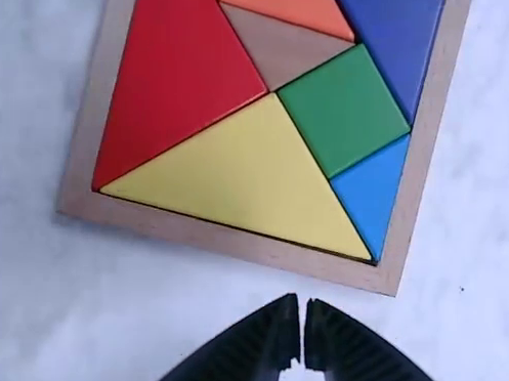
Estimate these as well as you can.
A grasp on the green square requires a jaw opening of about 36mm.
